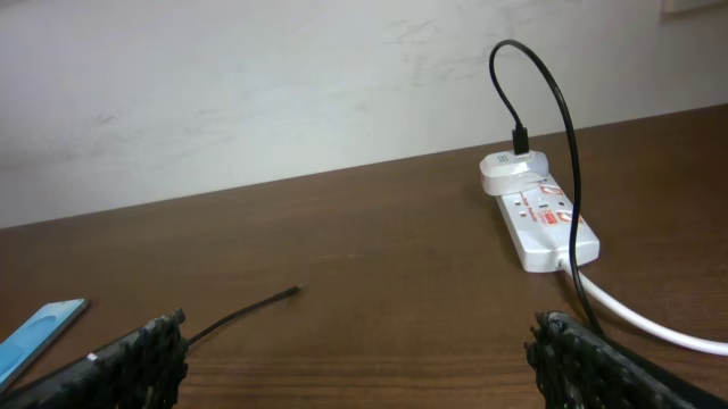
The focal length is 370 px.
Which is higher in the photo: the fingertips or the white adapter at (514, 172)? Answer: The white adapter at (514, 172)
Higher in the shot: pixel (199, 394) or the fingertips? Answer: The fingertips
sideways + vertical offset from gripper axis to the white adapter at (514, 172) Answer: Right 16.2 centimetres; down 6.2 centimetres
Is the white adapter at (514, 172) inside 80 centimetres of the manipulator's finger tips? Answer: Yes
